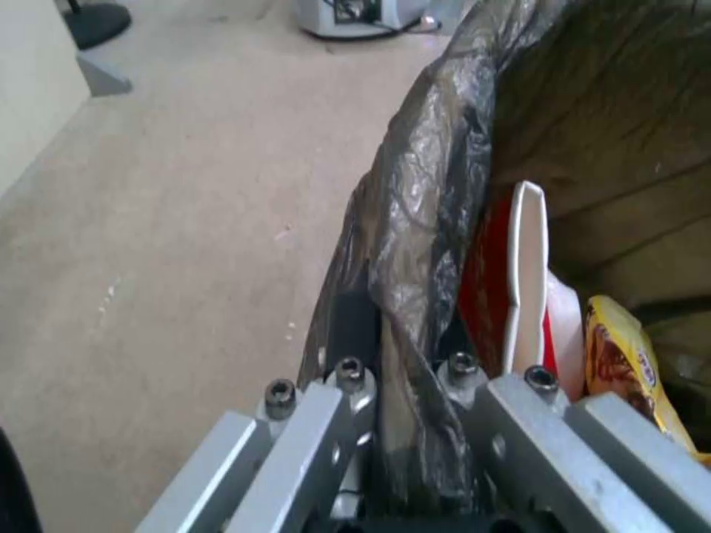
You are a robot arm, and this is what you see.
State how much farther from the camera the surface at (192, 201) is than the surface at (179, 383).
Approximately 252 millimetres.
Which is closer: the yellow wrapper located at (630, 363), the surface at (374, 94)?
Going with the yellow wrapper located at (630, 363).
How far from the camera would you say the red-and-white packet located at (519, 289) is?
Approximately 130 millimetres.
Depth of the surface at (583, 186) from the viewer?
Its depth is about 167 millimetres.
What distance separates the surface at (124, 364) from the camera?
The depth is 633 millimetres.
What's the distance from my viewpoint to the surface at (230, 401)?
It's about 593 millimetres away.
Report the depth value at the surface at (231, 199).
The camera is 863 millimetres from the surface at (231, 199).
